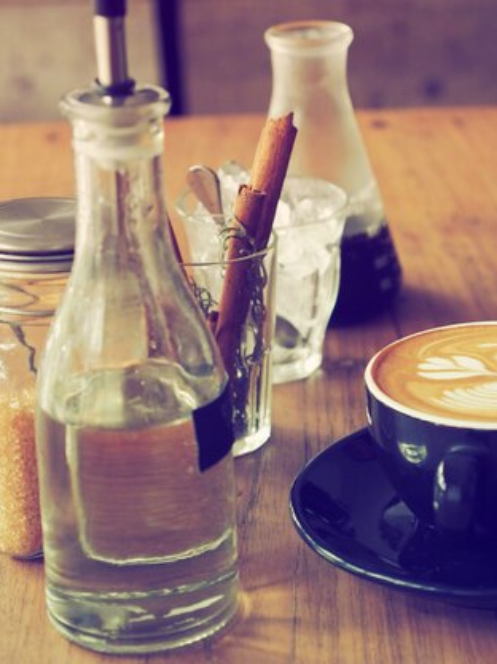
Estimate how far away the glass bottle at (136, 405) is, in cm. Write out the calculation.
Endpoints: (97, 85), (133, 655)
Actual span: about 26.9 cm
Span in pixels = sqrt((133 - 97)^2 + (655 - 85)^2) = 571 px
Focal length: about 1340 px
Distance = focal length * actual span / span in pixels = 1340 * 26.9 / 571 = 63.1 cm
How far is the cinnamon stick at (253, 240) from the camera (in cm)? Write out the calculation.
Endpoints: (290, 112), (225, 367)
Actual span: about 15.9 cm
Span in pixels = sqrt((290 - 225)^2 + (367 - 112)^2) = 263 px
Distance = focal length * actual span / span in pixels = 1340 * 15.9 / 263 = 81.0 cm
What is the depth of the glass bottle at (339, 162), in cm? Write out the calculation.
Endpoints: (300, 20), (360, 321)
Actual span: about 24.4 cm
Span in pixels = sqrt((360 - 300)^2 + (321 - 20)^2) = 307 px
Distance = focal length * actual span / span in pixels = 1340 * 24.4 / 307 = 106.5 cm
